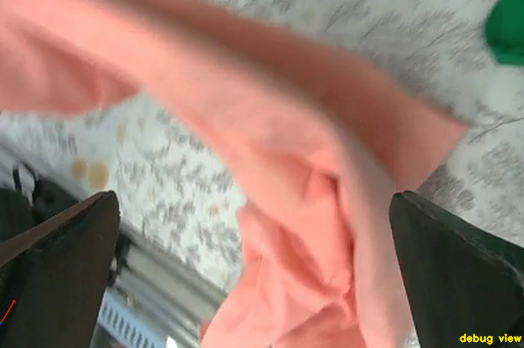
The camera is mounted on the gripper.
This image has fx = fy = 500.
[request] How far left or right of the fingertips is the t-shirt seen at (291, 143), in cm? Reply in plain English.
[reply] 2.0 centimetres right to line up with the t-shirt seen at (291, 143).
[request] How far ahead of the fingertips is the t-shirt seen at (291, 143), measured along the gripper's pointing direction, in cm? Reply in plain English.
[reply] The t-shirt seen at (291, 143): 10.0 centimetres.
